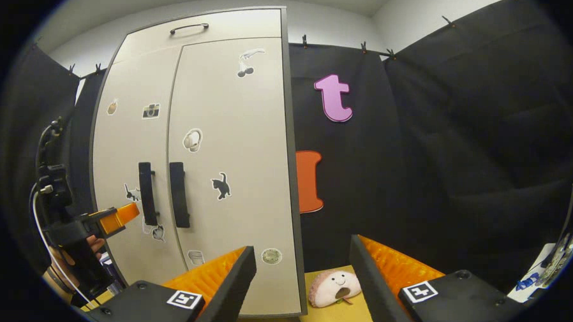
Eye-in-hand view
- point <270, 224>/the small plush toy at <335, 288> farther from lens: small plush toy at <335, 288>
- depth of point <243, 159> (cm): 41.3
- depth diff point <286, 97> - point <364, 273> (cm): 33.1
